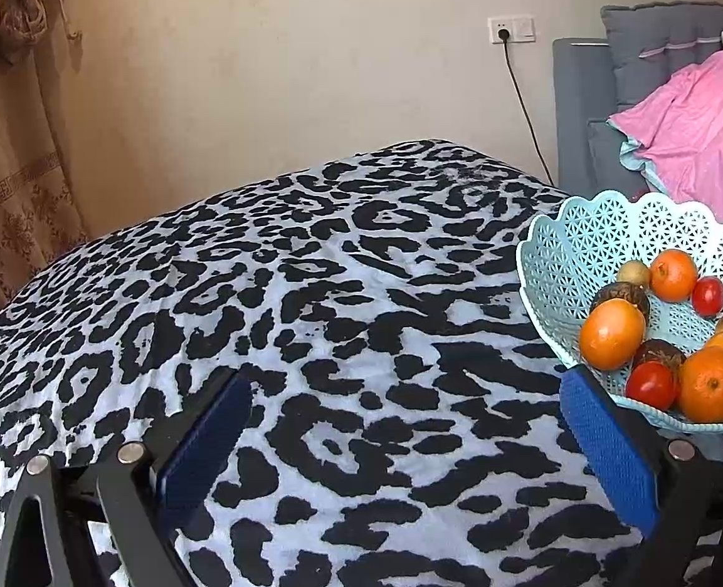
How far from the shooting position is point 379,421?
205 millimetres

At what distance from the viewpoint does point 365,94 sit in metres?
1.05

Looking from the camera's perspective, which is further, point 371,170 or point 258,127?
point 258,127

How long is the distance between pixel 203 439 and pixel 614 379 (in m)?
0.20

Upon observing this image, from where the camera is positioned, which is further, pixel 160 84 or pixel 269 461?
pixel 160 84

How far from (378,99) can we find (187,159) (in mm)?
615

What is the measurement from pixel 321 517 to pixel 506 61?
52.51 inches

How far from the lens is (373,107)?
1.07 meters

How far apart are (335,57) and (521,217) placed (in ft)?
3.01

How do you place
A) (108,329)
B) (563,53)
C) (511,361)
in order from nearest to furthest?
(511,361) < (108,329) < (563,53)

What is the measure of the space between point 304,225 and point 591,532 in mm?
367

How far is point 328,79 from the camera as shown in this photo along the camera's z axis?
1008mm

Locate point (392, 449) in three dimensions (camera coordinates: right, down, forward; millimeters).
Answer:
(14, 82, 190)

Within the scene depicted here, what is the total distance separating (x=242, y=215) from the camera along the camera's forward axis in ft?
1.50

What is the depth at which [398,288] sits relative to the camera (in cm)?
29.2

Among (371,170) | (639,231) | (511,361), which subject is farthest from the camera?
(371,170)

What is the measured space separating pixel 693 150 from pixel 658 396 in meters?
1.08

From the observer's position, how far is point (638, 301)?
0.20 m

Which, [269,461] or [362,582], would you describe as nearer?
[362,582]

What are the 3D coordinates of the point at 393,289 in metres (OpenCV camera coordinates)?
(0.024, -0.003, 0.292)

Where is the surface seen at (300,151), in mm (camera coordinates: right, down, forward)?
(-193, -426, 1105)

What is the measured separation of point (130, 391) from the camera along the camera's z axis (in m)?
0.25

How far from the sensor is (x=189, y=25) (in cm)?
83.9
